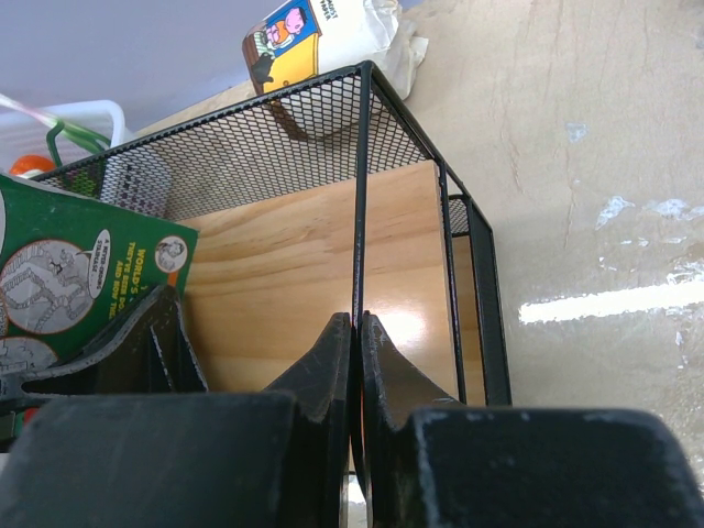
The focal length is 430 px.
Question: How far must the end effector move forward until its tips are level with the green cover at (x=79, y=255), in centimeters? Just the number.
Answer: 5.5

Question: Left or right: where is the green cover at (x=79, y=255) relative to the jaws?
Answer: left

